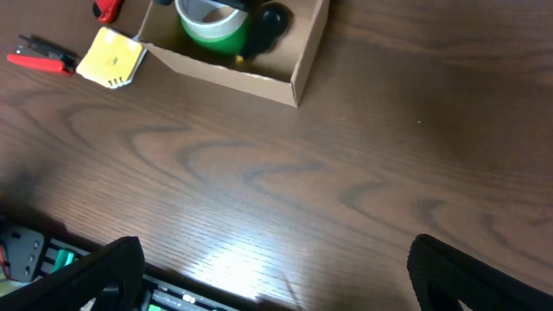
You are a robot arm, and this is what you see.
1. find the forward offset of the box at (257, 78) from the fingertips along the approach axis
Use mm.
About 237 mm
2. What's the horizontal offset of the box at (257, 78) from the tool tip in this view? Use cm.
1.9 cm left
